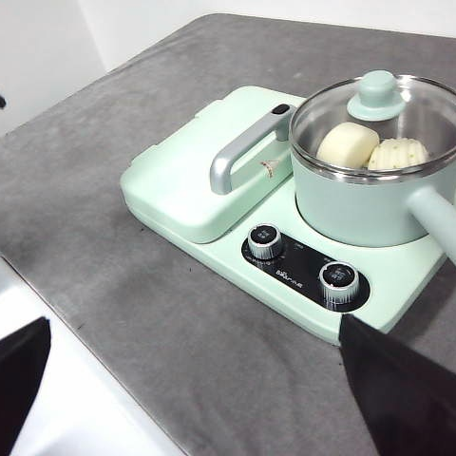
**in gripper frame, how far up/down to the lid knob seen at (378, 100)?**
up by 4.0 centimetres

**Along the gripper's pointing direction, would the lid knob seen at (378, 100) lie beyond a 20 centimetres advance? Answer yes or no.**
yes

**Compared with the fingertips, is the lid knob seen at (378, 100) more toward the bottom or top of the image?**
top

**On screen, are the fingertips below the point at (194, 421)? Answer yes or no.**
no

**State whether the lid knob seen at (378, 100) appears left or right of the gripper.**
right

